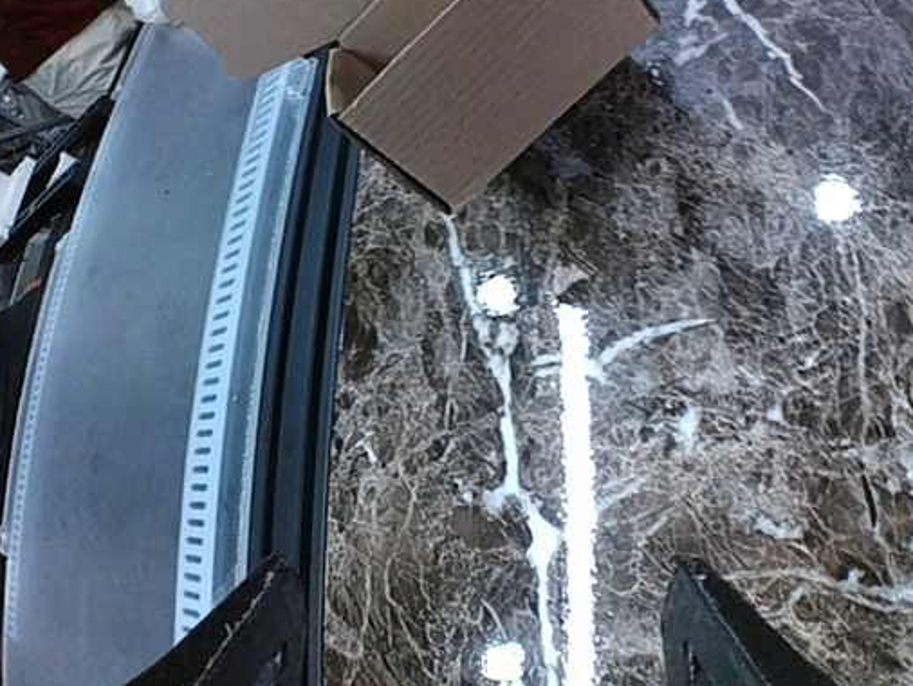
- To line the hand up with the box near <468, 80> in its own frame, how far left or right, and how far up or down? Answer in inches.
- To center the box near <468, 80> on the tool axis, the gripper moves 0.3 inches to the left and 2.3 inches up.
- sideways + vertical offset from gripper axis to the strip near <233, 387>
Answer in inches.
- It's 5.8 inches to the left and 4.5 inches down in the gripper's frame.
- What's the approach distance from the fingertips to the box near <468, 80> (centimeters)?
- About 15.9 centimeters, forward only.
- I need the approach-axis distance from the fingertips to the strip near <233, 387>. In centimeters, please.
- Close to 21.4 centimeters.
